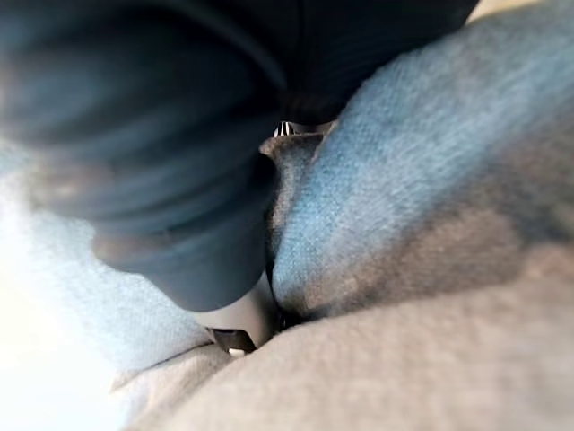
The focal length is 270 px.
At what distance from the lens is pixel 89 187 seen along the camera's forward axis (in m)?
0.04

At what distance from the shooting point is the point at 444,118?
0.04 meters

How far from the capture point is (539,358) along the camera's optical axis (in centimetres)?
2.4

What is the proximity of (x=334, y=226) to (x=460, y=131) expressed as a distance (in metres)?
0.03

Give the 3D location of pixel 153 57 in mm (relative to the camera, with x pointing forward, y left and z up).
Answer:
(31, 15, 20)

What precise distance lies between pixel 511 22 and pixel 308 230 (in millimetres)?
44

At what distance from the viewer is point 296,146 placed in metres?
0.07

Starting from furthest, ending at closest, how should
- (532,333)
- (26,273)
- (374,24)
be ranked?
(26,273) → (374,24) → (532,333)

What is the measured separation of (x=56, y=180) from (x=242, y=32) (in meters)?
0.04

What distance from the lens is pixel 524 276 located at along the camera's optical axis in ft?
0.09

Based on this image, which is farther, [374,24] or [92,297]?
[92,297]

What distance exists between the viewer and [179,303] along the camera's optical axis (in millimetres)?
62

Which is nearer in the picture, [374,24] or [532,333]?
[532,333]

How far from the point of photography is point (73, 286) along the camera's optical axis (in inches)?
2.80

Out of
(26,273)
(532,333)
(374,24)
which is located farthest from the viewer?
(26,273)

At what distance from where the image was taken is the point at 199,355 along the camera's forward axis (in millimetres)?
78

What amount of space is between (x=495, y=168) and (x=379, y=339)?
2.9 cm

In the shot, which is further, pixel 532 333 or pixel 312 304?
pixel 312 304

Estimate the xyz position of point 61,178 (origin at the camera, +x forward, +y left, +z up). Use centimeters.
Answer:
(4.1, 3.3, 0.7)

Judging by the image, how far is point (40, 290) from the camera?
0.07 meters

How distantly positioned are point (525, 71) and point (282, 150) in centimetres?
4.8

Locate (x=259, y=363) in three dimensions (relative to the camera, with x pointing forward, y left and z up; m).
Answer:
(0.053, 0.004, -0.026)

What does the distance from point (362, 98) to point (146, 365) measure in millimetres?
97
